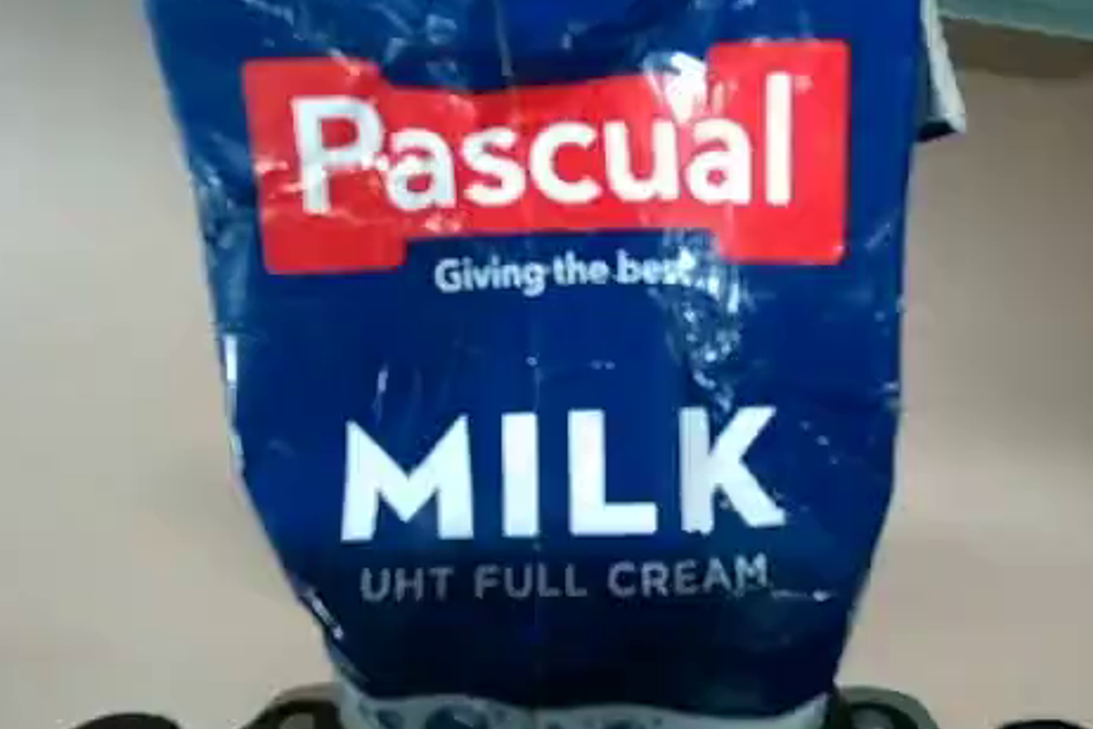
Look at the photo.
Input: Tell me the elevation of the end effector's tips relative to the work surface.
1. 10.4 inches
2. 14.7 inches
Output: 1.
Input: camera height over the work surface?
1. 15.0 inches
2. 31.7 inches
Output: 1.
